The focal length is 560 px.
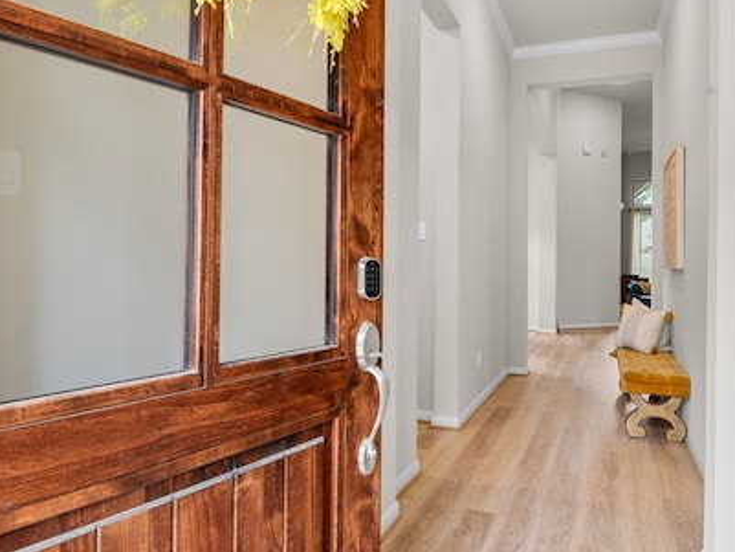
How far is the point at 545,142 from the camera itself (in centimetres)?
720

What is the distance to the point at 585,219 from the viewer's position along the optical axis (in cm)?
849

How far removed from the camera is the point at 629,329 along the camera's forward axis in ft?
13.3

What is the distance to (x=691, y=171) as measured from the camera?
2.95 m

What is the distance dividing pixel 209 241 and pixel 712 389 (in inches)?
62.7

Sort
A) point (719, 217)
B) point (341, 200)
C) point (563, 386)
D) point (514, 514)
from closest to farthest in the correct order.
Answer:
point (341, 200)
point (719, 217)
point (514, 514)
point (563, 386)

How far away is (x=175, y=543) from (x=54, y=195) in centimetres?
46

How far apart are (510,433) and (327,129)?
9.52ft

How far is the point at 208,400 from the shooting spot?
775mm

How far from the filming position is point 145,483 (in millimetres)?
712

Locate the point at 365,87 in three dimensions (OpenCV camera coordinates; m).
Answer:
(0.00, -0.36, 1.08)

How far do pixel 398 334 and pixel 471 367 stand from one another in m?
1.61

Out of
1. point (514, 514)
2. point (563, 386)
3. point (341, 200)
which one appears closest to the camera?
point (341, 200)

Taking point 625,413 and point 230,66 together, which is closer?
point 230,66

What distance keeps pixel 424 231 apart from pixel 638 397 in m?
1.69

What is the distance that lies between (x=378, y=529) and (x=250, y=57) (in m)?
0.89

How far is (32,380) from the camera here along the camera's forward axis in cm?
65

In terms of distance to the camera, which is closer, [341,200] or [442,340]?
[341,200]

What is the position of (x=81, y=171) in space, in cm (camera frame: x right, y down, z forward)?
(-34, -13, 71)

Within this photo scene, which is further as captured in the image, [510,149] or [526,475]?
[510,149]

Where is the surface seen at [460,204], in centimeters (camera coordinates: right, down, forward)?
(61, -46, 353)

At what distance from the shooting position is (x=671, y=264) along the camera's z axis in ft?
11.8

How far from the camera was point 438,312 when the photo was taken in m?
3.55
